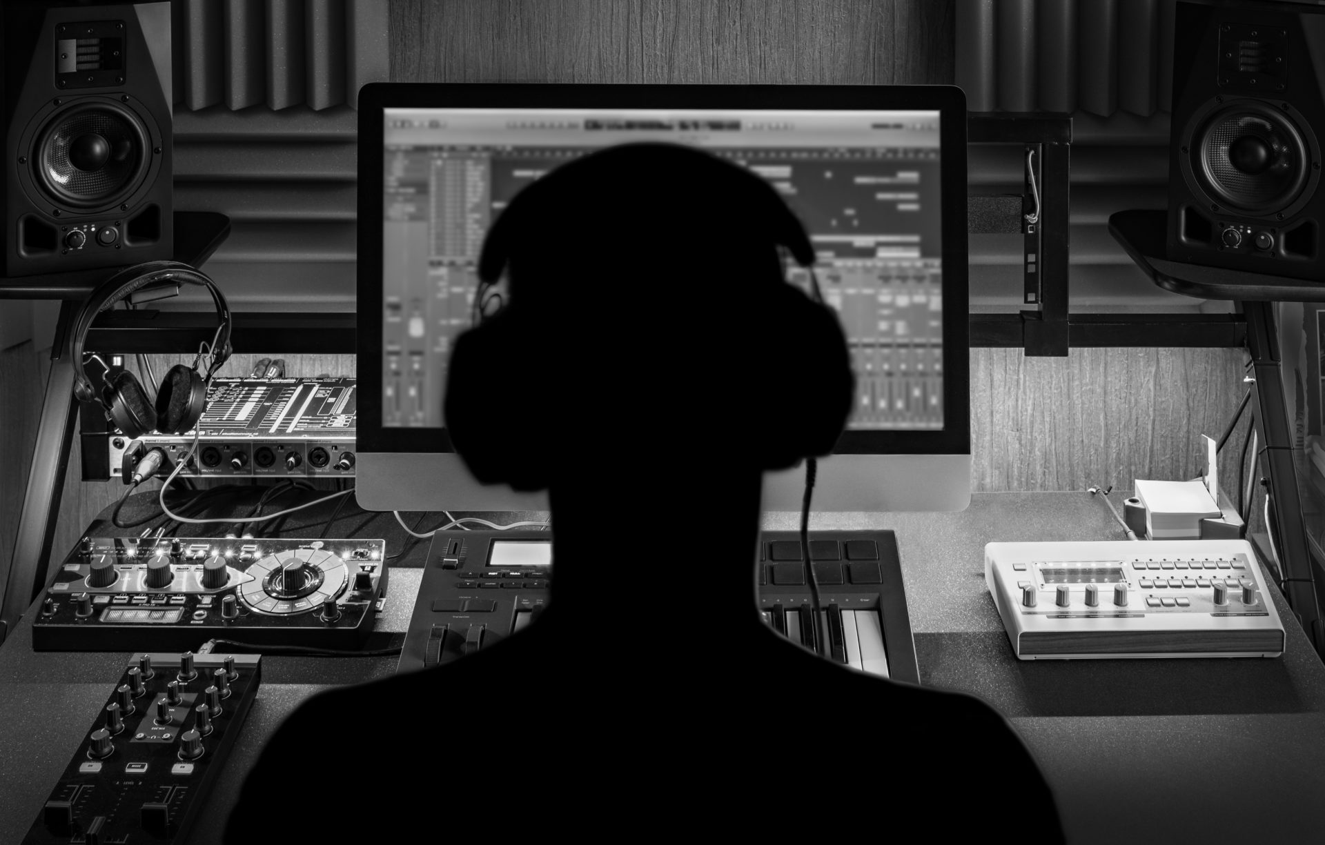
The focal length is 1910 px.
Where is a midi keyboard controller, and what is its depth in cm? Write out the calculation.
Position in the image: (521, 591)
Edge pixels: (417, 595), (903, 599)
Apparent size = √((903 − 417)² + (599 − 595)²) = 486 px
Actual size ≈ 48.3 cm
Depth = focal length × actual size / apparent size = 1910 × 48.3 / 486 = 189.8 cm
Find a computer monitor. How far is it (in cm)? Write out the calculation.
Position in the image: (770, 132)
Edge pixels: (362, 248), (960, 274)
Apparent size = √((960 − 362)² + (274 − 248)²) = 599 px
Actual size ≈ 58.9 cm
Depth = focal length × actual size / apparent size = 1910 × 58.9 / 599 = 187.8 cm
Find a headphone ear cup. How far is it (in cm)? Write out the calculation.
Position in the image: (803, 381)
Edge pixels: (799, 463), (807, 297)
Apparent size = √((807 − 799)² + (463 − 297)²) = 166 px
Actual size ≈ 10.2 cm
Depth = focal length × actual size / apparent size = 1910 × 10.2 / 166 = 117.4 cm
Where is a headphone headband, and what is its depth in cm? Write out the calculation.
Position in the image: (129, 287)
Edge pixels: (70, 334), (219, 289)
Apparent size = √((219 − 70)² + (334 − 289)²) = 156 px
Actual size ≈ 16.3 cm
Depth = focal length × actual size / apparent size = 1910 × 16.3 / 156 = 199.6 cm
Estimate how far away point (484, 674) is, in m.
1.14
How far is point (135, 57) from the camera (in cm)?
215.4
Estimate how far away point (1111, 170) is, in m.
2.65
